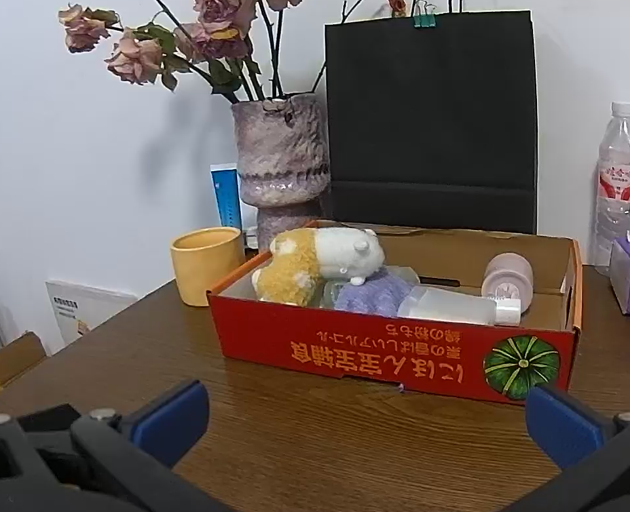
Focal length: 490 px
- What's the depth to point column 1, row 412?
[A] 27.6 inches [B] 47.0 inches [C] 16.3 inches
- C
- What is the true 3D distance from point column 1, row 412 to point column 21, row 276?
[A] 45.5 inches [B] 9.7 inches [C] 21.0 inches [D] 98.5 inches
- A
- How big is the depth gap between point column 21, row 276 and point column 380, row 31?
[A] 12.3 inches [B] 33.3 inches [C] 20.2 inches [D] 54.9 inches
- B
